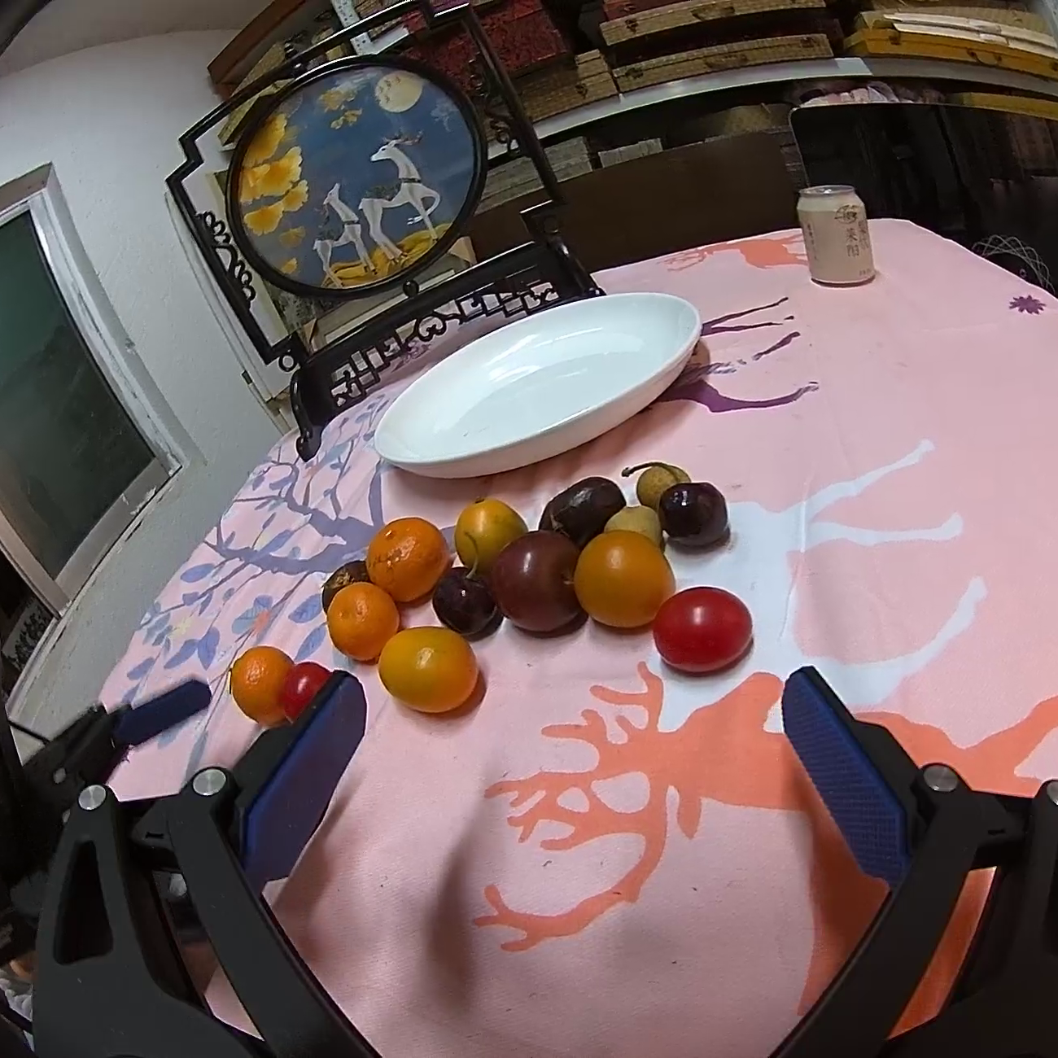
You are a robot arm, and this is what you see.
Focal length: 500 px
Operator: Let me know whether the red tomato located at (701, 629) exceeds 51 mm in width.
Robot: No
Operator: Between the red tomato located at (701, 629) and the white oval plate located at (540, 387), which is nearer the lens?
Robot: The red tomato
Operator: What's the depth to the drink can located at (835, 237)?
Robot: 337 mm
